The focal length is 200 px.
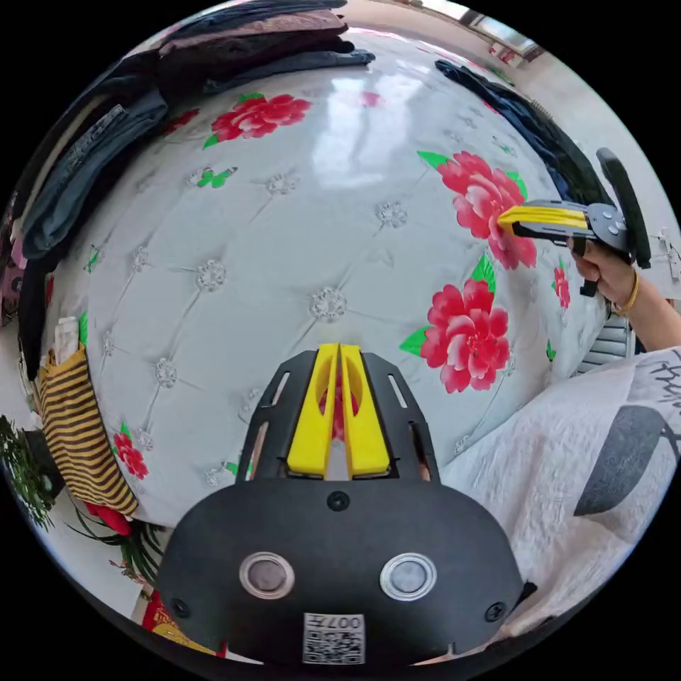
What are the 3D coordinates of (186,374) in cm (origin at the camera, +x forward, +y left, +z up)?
(18.3, 17.8, -3.1)

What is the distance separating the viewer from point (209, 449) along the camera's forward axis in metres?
0.190

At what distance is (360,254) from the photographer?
192 mm

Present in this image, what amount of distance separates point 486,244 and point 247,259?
29.5 cm

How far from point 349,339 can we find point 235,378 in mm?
127

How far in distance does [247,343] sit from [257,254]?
9.3 centimetres

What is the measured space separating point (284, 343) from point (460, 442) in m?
0.253

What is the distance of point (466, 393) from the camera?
21.6 cm

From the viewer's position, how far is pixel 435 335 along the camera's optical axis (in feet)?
0.681

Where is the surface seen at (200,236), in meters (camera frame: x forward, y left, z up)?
(0.173, 0.164, 0.126)

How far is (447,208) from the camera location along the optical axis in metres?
0.196

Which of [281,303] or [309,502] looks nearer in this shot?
[309,502]

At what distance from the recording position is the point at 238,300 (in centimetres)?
18.4

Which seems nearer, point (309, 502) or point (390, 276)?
point (309, 502)

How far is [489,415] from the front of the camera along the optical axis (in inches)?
8.74

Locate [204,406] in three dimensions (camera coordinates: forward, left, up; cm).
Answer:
(18.8, 15.7, -6.8)

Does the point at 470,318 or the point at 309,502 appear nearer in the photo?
the point at 309,502

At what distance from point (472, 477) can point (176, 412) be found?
413mm

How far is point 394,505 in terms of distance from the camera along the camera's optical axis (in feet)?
0.148

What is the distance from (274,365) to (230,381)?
53 millimetres

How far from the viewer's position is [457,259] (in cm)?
20.2
